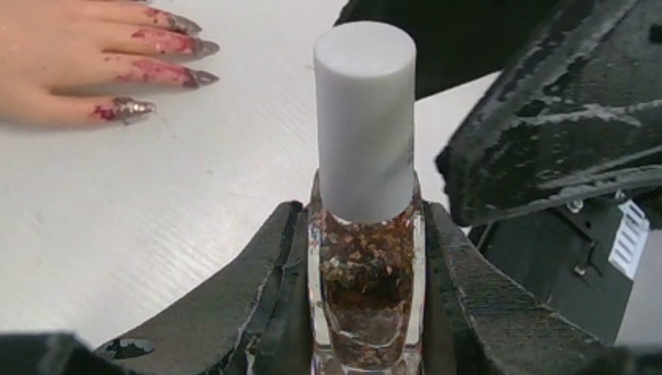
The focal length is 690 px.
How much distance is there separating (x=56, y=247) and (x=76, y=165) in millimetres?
51

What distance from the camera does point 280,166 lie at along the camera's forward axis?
47.0 cm

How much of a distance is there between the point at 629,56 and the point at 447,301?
0.138ft

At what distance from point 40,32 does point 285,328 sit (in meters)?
0.355

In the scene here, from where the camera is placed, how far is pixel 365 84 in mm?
99

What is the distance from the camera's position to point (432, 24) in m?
0.125

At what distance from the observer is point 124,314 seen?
40.0 centimetres

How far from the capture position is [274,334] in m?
0.084

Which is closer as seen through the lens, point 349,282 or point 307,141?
point 349,282

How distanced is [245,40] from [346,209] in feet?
1.307

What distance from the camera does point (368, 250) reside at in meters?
0.117

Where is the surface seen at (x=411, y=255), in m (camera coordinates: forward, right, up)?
(0.117, 0.014, -0.011)

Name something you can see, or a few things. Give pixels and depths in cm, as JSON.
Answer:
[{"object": "nails", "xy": [203, 48], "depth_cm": 46.8}, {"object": "white cap", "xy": [364, 121], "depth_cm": 10.3}]

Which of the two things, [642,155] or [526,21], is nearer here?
[642,155]

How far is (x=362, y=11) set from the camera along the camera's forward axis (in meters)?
0.118

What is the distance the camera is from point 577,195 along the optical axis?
0.101m

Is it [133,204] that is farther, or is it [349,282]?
[133,204]

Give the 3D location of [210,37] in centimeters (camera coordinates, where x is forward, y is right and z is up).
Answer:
(48.3, -8.4, 10.6)
